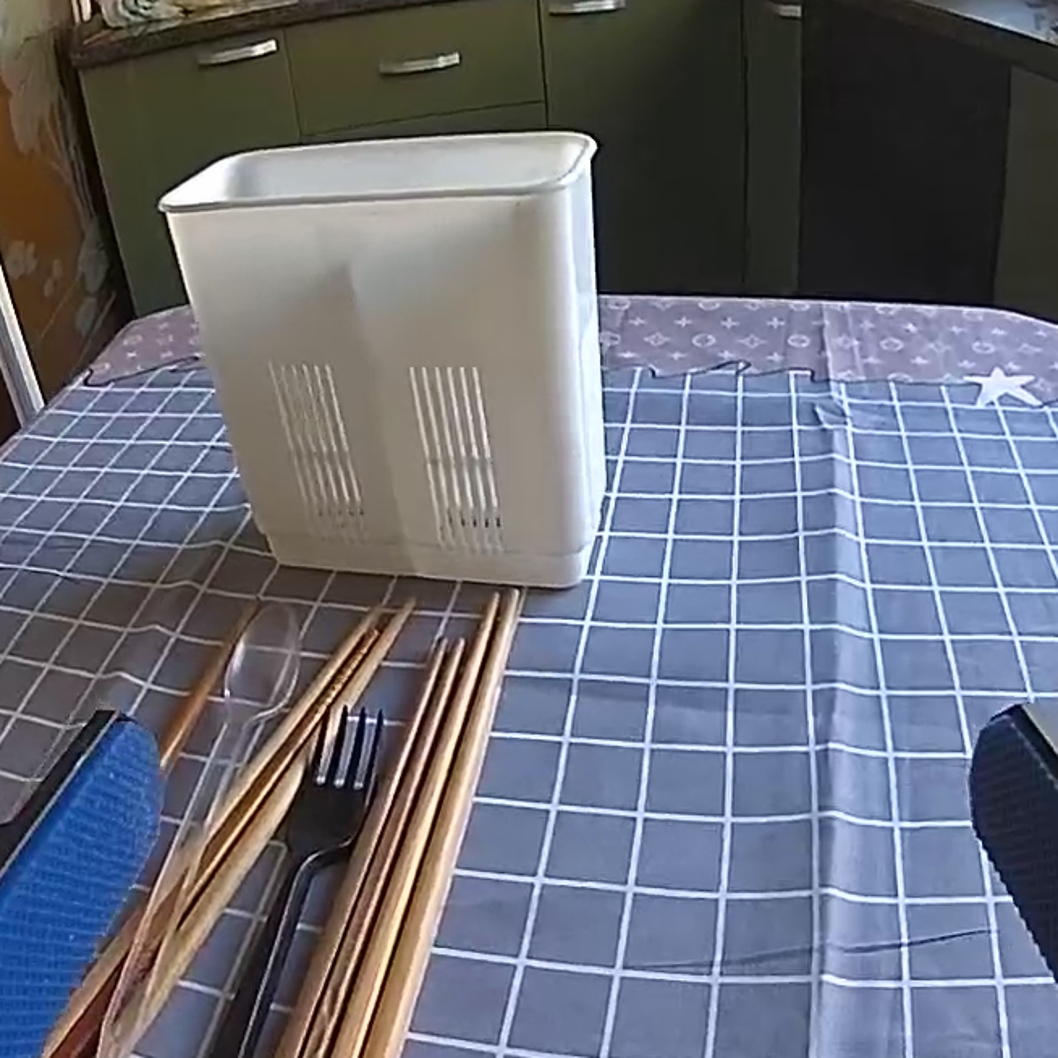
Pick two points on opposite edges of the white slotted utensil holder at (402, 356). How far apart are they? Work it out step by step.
True span ≈ 16.6 cm
Edges: (376, 139), (390, 574)
Span in pixels = √((390 - 376)² + (574 - 139)²) = 435 px
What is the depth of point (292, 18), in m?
1.661
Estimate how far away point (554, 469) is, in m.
0.344
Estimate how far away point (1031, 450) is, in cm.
42.8
